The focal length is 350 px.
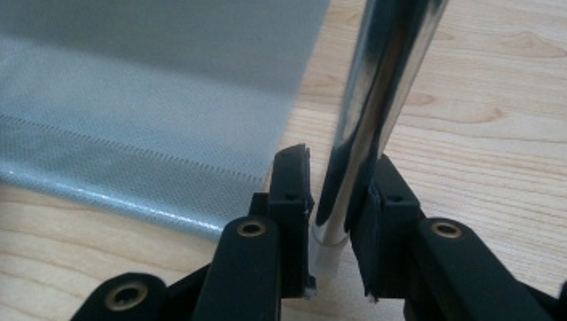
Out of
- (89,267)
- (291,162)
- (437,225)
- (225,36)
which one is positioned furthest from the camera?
(225,36)

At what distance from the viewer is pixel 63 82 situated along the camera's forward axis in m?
0.17

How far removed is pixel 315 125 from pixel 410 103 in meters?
0.05

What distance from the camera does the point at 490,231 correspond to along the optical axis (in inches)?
5.25

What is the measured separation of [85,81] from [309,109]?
0.11 m

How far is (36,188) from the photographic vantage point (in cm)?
13.8

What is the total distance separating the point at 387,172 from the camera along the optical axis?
0.09m

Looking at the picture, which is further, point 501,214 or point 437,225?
point 501,214

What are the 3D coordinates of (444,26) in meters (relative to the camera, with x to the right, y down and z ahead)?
(0.099, -0.083, 0.211)

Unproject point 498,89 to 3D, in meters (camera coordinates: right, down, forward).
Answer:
(0.114, -0.038, 0.180)

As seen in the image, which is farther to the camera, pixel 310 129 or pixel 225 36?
pixel 225 36

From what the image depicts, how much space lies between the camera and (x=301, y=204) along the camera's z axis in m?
0.08

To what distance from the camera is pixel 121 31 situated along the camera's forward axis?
0.642 feet

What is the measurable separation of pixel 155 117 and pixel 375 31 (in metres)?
0.13

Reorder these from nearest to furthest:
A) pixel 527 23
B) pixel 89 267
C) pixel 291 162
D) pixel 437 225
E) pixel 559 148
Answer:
pixel 437 225 → pixel 291 162 → pixel 89 267 → pixel 559 148 → pixel 527 23

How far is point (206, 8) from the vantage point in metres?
0.21

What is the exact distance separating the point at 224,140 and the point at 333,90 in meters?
0.06

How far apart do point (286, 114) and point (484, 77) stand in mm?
112

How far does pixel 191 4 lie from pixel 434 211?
18.0 centimetres

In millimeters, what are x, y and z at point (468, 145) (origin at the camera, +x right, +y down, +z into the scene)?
(85, -7, 158)

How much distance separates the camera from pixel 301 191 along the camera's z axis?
3.13 inches

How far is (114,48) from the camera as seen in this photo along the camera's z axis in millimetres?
187

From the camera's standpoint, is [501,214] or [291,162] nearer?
[291,162]
